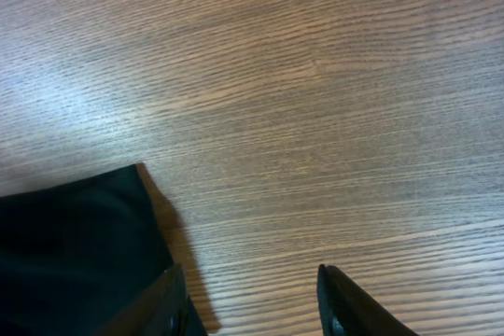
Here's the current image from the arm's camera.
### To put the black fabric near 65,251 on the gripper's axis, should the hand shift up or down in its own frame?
down

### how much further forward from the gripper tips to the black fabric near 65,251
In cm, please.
12.3 centimetres

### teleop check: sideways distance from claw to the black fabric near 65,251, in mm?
160 millimetres to the left

